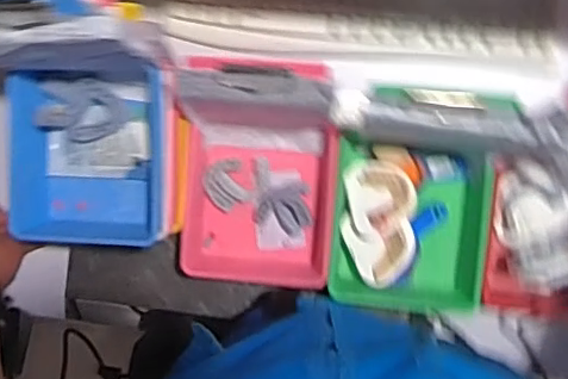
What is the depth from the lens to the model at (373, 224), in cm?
71.5
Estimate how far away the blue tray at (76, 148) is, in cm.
67.8
